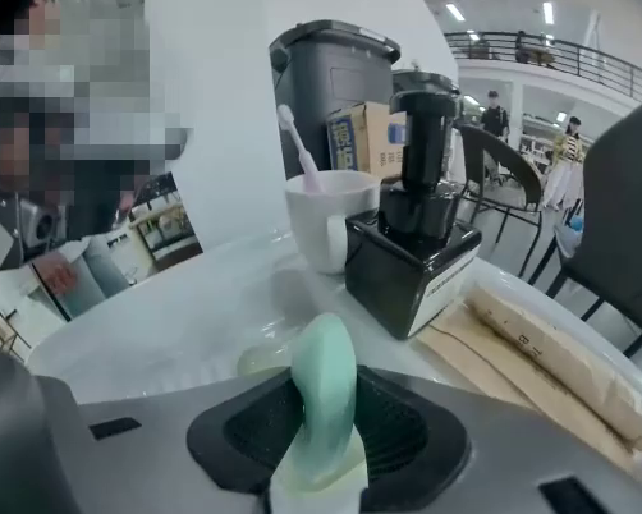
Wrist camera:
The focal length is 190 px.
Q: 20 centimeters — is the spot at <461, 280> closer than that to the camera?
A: yes
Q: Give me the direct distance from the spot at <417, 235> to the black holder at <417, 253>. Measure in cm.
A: approximately 1.4 centimeters
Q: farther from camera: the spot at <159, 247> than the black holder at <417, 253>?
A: yes
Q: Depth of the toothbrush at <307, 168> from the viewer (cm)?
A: approximately 16.4 centimeters
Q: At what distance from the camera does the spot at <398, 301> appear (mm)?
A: approximately 102 millimeters
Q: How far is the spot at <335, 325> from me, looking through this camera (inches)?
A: approximately 3.6 inches
